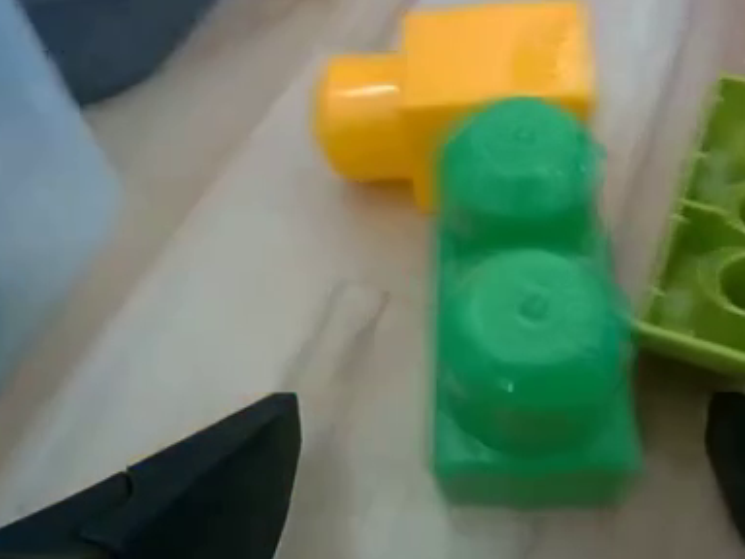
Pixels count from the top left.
1. Which way should someone move the green brick at pixel 530,336 so it appears centred left-to-right in the photo, with the camera unchanged?
a) right
b) left
b
2. Relative to the green brick at pixel 530,336, where is the yellow brick at pixel 462,78 along the camera's left/right, up/down and forward/back axes?
a) left: 0.3 in; down: 1.9 in; forward: 1.5 in
b) left: 0.3 in; up: 1.9 in; forward: 1.5 in
b
